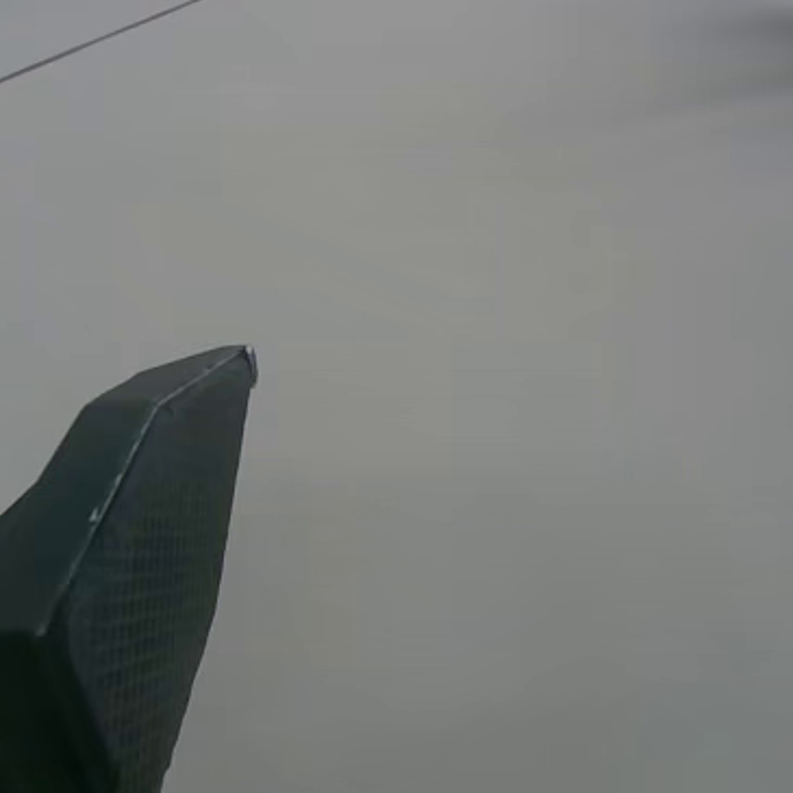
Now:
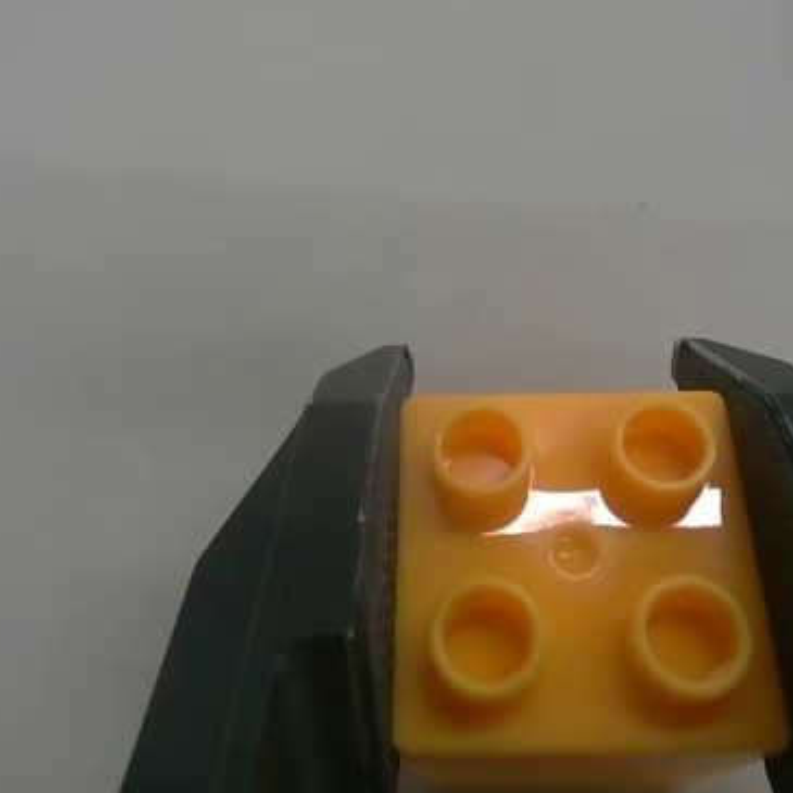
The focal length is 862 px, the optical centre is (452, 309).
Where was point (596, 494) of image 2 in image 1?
out of view
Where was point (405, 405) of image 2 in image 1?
moved
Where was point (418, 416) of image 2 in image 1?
moved
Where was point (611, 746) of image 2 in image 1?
out of view
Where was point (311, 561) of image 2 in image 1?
on the gripper
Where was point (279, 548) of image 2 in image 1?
on the gripper
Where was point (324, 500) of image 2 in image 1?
on the gripper
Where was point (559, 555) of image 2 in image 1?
out of view
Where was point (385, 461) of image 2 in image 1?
on the gripper
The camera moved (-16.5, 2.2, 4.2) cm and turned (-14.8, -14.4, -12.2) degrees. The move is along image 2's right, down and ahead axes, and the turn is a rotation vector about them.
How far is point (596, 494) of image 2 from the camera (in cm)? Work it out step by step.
Match in image 1: out of view, so can't triangulate
Depth by eye ≈ 7.8 cm
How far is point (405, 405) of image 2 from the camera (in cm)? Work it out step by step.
Match in image 1: it moved, so can't triangulate
Depth by eye ≈ 8.4 cm
